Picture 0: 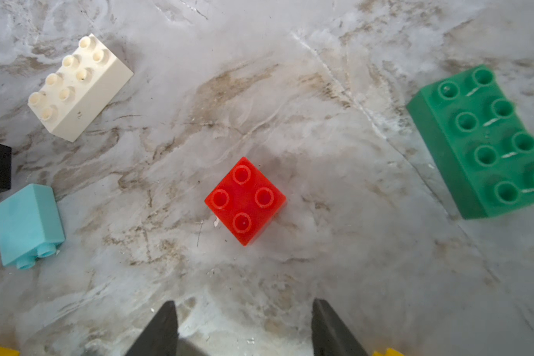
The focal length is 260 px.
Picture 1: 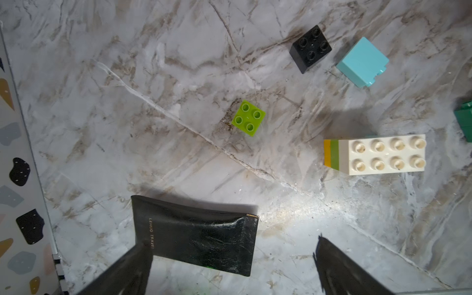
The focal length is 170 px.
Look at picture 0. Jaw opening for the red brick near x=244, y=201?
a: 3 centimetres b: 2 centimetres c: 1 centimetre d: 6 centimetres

a

